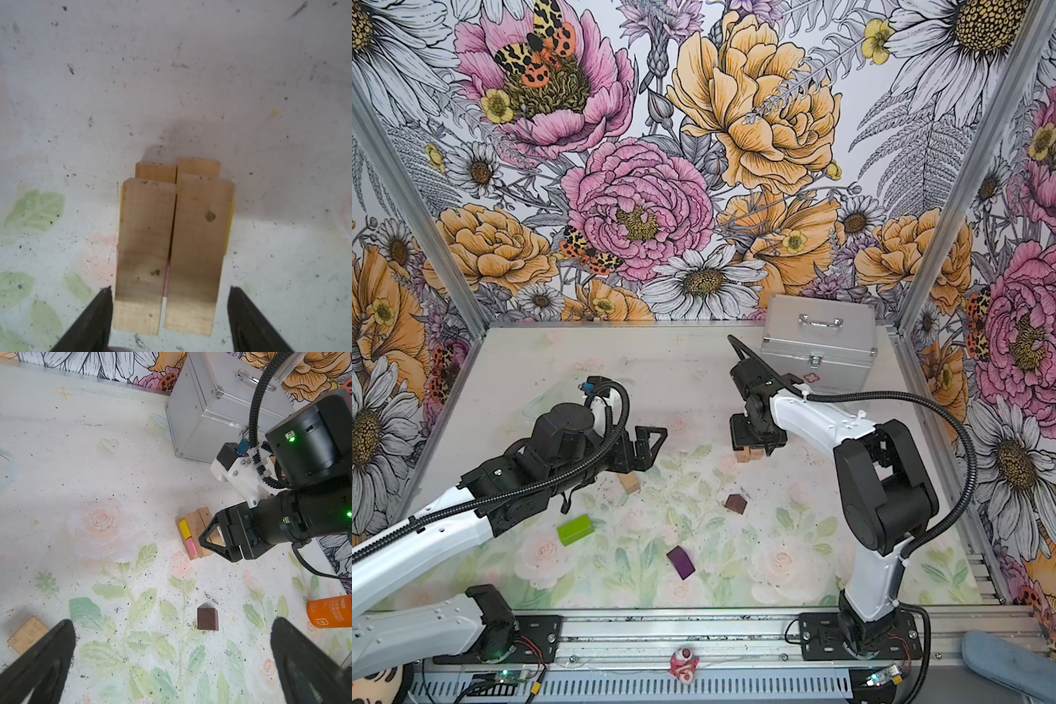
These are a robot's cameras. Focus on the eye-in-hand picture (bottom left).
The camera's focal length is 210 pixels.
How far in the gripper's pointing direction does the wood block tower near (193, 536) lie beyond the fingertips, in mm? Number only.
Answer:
238
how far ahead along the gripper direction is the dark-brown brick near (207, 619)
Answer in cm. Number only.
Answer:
16.0
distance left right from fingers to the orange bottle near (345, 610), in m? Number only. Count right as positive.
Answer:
+0.322
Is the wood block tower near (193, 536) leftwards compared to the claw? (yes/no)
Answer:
No.
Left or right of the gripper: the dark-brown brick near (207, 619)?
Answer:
right
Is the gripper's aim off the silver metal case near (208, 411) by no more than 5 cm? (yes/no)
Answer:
No.
